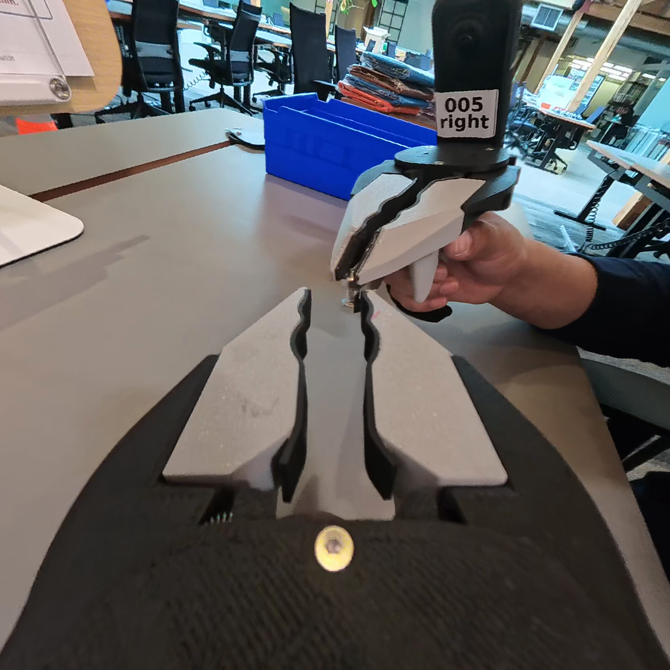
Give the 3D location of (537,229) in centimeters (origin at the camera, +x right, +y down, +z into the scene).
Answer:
(192.8, -101.2, 304.1)

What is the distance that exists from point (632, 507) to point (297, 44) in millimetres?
2433

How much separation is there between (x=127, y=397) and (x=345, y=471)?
143mm

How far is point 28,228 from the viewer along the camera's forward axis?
0.964 feet

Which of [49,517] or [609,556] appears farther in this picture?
[49,517]

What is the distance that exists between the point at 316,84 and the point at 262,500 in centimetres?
232.9

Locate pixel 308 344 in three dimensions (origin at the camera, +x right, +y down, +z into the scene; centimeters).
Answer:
(-2.2, 0.7, 27.0)

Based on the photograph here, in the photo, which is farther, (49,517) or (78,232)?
(78,232)

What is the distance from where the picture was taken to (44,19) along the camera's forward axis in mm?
212

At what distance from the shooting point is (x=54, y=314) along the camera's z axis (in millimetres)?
238

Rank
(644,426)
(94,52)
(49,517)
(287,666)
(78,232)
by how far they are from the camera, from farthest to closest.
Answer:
(644,426), (78,232), (94,52), (49,517), (287,666)

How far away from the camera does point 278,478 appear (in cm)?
7.4

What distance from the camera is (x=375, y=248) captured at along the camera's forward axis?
0.141m

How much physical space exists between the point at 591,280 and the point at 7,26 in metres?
0.470

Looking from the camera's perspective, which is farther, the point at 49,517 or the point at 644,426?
the point at 644,426

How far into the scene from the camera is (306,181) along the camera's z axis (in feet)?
1.679

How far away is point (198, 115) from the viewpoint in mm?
687

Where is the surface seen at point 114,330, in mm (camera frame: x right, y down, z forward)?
(-162, -4, 239)

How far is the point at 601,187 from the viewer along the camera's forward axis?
303.8 centimetres

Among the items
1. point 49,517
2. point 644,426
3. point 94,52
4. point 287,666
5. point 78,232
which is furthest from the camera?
point 644,426

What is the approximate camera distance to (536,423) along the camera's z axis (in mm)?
261

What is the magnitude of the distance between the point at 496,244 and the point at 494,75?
98 mm
